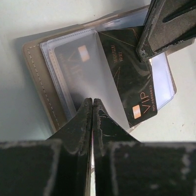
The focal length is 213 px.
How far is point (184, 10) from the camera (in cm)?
16.8
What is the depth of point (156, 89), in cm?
21.1
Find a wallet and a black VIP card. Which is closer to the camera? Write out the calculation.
Wallet: pixel (35, 69), depth ≈ 13.2 cm
Black VIP card: pixel (131, 82), depth ≈ 18.3 cm
Compare the depths: 13.2 < 18.3
Answer: wallet
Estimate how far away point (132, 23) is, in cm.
20.5
